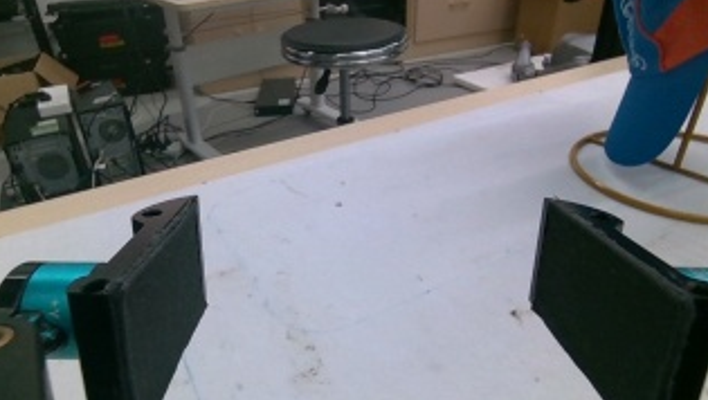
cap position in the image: 684,37
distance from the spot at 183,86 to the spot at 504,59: 6.3 ft
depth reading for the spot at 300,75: 8.4 ft
